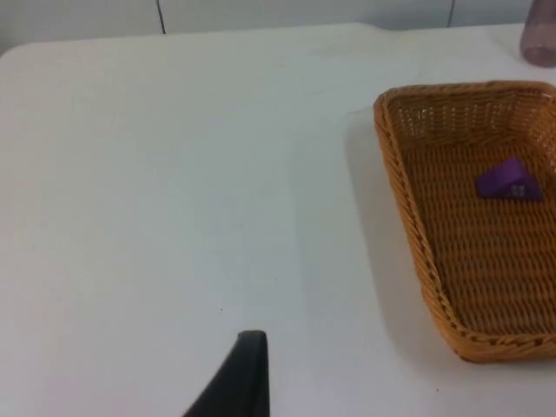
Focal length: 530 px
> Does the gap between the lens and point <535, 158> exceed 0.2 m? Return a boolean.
True
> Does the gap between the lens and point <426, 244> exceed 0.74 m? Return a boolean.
False
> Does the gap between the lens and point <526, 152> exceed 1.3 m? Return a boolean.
False
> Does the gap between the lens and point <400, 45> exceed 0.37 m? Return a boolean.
True
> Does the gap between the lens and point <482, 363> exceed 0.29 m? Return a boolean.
True
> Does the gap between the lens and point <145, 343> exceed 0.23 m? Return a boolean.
True
